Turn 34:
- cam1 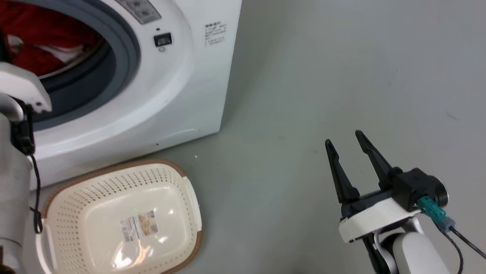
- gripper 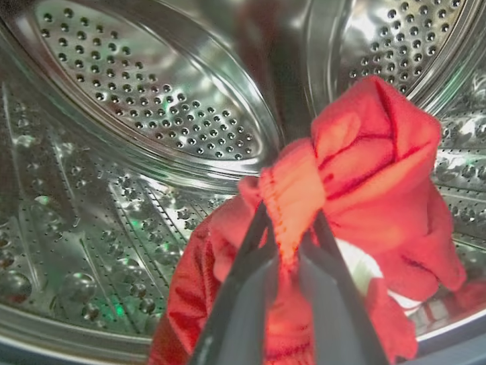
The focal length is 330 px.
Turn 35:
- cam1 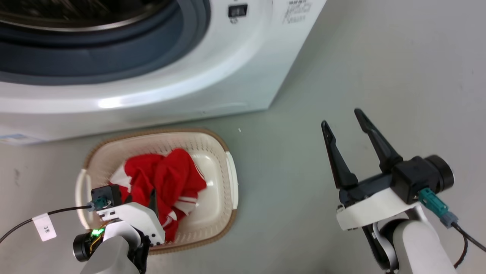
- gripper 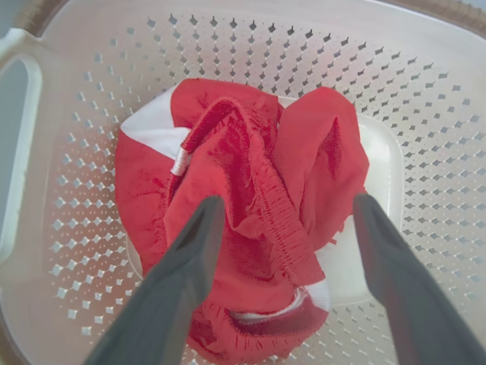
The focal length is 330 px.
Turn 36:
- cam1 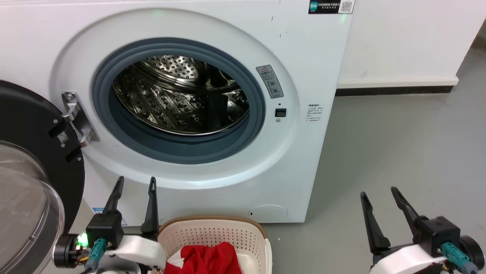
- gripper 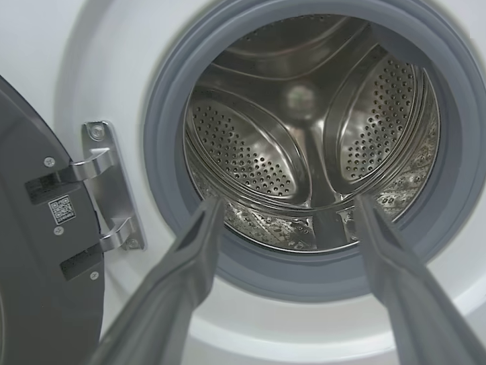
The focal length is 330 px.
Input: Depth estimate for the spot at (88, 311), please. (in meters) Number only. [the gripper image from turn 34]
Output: 0.214
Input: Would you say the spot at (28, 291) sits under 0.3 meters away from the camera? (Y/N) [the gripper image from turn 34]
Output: Y
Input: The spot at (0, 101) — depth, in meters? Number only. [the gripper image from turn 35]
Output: 0.351
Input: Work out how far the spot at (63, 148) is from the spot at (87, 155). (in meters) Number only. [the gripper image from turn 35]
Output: 0.023
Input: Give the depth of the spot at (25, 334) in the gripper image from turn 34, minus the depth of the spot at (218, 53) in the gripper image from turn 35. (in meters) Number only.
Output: -0.067
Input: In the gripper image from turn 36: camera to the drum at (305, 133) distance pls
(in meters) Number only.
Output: 0.697
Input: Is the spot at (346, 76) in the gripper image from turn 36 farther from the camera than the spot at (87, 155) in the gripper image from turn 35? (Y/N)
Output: Y
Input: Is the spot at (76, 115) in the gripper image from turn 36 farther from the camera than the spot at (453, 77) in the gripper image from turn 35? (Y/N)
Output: Y
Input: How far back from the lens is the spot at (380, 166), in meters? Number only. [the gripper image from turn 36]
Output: 0.705
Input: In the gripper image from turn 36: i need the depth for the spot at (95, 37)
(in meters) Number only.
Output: 0.300
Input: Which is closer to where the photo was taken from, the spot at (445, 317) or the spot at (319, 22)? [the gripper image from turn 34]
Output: spot at (445, 317)
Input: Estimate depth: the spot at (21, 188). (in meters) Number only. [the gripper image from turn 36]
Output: 0.276
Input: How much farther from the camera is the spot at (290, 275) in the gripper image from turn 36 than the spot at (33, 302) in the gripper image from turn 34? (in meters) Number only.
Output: 0.211
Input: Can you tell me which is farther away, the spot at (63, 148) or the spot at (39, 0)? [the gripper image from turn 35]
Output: spot at (63, 148)
